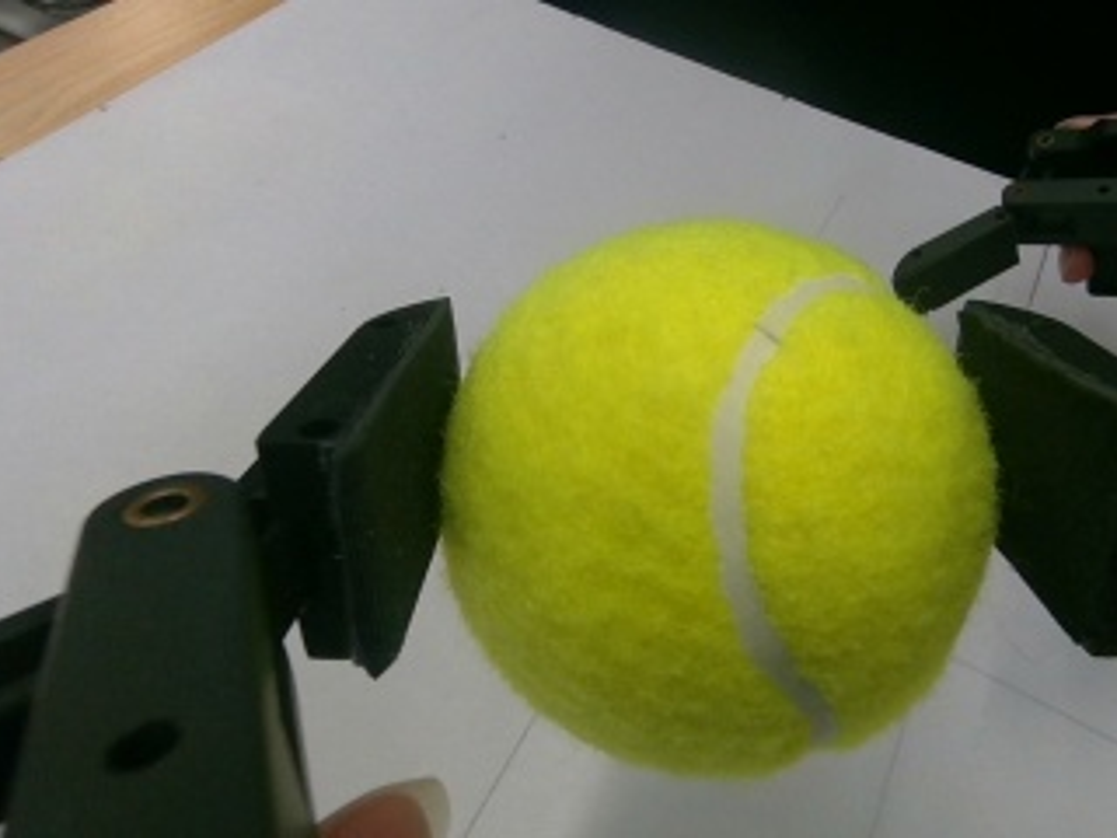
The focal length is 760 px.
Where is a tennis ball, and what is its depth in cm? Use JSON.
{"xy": [720, 462], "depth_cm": 5.9}
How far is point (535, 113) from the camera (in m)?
0.363
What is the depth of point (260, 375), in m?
0.256
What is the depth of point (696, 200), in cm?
33.9
